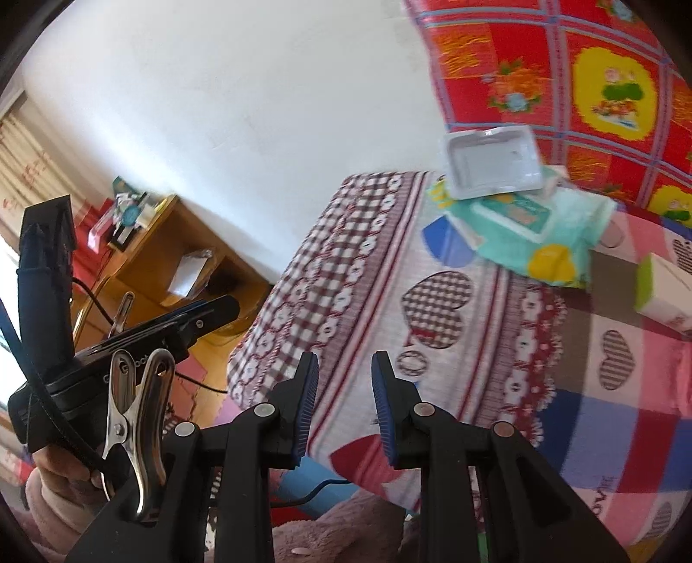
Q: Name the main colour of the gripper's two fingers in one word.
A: Black
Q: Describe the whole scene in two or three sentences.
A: A wide-angle view looks down on a surface covered with patterned fabric in checks, stripes and hearts, with a white tray, a teal packet and a small green and white box on it. A plain white wall rises behind it, and a wooden piece of furniture with items on top stands to the left. Black gripper jaws reach in from the bottom, and metal spring clamps and a black device are at the left.
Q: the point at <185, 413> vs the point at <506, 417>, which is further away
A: The point at <185, 413>, by depth.
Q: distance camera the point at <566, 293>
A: It's roughly 19.6 centimeters from the lens.
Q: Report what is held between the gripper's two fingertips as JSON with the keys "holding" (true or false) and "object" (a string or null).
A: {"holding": false, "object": null}
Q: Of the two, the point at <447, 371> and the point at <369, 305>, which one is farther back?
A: The point at <369, 305> is the farther one.
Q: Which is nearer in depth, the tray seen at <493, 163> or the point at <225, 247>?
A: The tray seen at <493, 163> is closest.
